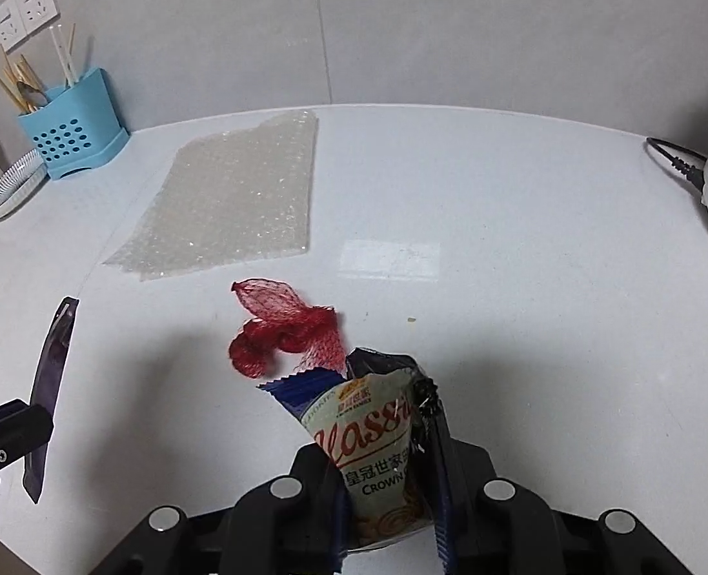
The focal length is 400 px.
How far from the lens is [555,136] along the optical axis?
1.268 ft

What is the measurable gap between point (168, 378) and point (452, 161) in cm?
31.2

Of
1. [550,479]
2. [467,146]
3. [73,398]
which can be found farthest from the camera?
[467,146]

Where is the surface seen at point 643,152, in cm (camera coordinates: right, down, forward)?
(34.3, -17.3, 36.8)

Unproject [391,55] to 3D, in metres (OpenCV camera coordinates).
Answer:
(0.035, -0.264, 0.395)

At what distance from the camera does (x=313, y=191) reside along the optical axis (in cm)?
35.7

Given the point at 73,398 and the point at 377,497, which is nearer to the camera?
the point at 377,497

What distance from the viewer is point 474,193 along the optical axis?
0.334 metres

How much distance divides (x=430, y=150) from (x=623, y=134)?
0.867 ft

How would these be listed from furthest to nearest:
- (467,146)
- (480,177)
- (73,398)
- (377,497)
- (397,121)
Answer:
(397,121)
(467,146)
(480,177)
(73,398)
(377,497)

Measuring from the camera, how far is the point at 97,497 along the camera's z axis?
206 millimetres

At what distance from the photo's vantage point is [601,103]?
0.374 meters

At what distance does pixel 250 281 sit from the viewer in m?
0.264

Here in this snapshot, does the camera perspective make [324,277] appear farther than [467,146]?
No

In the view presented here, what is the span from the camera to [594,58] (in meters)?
0.333

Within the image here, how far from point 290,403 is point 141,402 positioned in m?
0.206

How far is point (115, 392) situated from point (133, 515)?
3.72 inches

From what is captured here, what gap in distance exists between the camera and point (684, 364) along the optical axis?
0.691 ft

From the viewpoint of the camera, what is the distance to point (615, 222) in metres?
0.300

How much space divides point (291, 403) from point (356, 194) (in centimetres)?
27.2

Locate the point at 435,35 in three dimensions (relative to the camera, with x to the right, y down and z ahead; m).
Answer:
(0.081, -0.278, 0.366)

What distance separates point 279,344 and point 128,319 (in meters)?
0.150

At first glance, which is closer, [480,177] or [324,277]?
[324,277]
